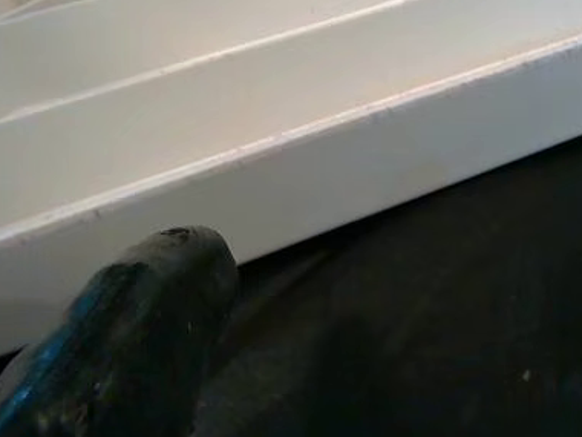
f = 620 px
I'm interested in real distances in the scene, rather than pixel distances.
What distance separates the spot at pixel [532, 321] from the spot at pixel [304, 166]?
60 millimetres.
Tell me the distance from the viewpoint to the spot at pixel [532, 321].
131 millimetres.
distance from camera to the spot at pixel [31, 278]?
122 millimetres.
Of the spot at pixel [304, 166] and the spot at pixel [538, 166], which one is farther from the camera?
The spot at pixel [538, 166].
What's the depth of the spot at pixel [42, 284] in this frame?
124 millimetres.
Work out how far the spot at pixel [353, 370] is from the camera's viewpoint.
130 millimetres.
How far away does the spot at pixel [250, 408] sit from the point where this was shot?
128 millimetres.
